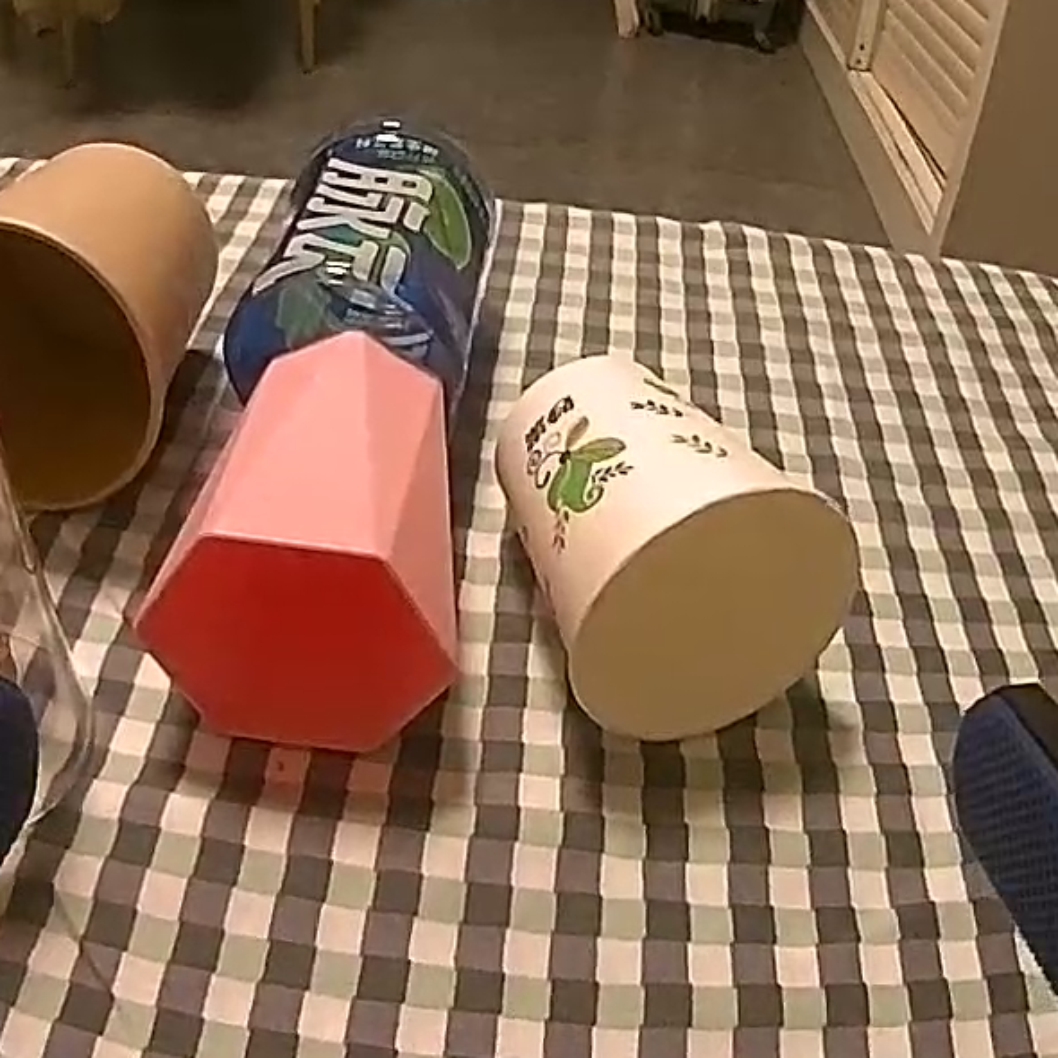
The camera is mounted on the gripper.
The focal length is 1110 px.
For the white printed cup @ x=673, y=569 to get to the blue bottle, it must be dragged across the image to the left.
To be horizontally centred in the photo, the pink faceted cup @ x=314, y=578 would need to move right.
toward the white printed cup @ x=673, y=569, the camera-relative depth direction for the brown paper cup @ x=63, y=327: closer
